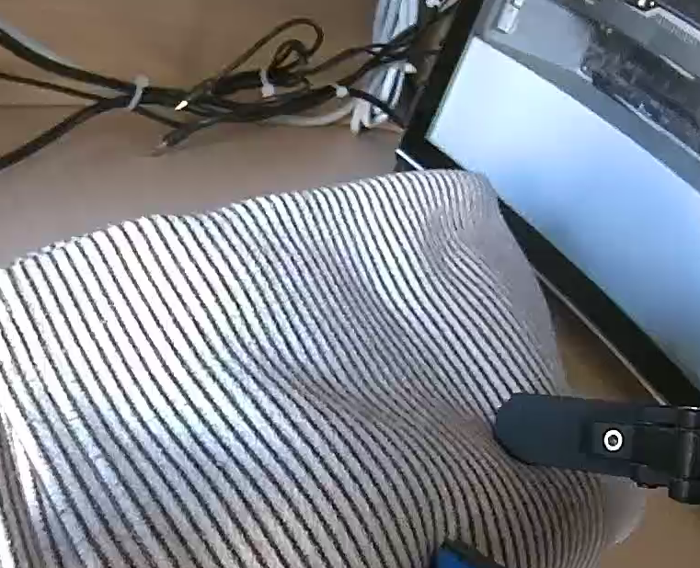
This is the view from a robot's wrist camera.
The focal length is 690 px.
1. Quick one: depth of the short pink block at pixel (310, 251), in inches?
Not in the image.
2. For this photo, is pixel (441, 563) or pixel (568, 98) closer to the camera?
Pixel (441, 563).
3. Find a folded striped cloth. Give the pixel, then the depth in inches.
(250, 403), 5.9 inches
